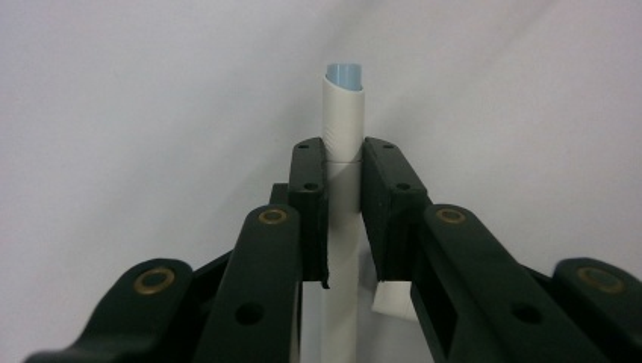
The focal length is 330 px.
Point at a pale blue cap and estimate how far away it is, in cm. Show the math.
Position in the image: (344, 71)
Edge pixels: (326, 77), (361, 77)
Size in pixels = 361 - 326 = 35 px
True size ≈ 1.0 cm
Distance = focal length * true size / size in pixels = 330 * 1.0 / 35 = 9.4 cm
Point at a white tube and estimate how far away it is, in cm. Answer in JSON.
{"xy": [341, 100], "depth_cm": 9.7}
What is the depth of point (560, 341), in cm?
4.6
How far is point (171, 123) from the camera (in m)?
0.149
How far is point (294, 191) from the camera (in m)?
0.081
